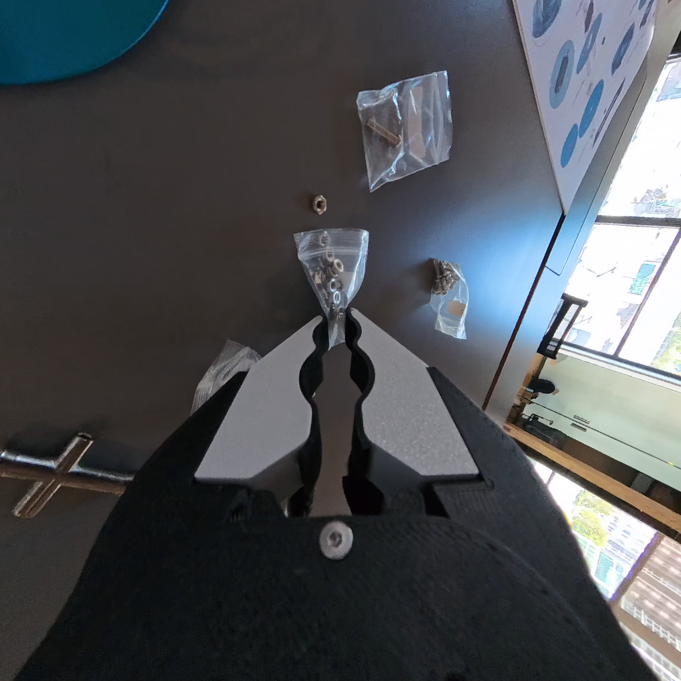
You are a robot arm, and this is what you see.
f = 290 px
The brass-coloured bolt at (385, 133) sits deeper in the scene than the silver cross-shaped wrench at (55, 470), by 4 cm.
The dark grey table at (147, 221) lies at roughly 9 cm from the camera.
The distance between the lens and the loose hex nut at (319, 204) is 13 cm.
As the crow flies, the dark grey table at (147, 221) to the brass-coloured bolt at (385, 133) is 11 cm.
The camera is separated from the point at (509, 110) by 20 cm.
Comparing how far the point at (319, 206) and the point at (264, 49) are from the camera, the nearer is the point at (264, 49).
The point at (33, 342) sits 8 cm from the camera.
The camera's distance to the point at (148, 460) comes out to 7 cm.
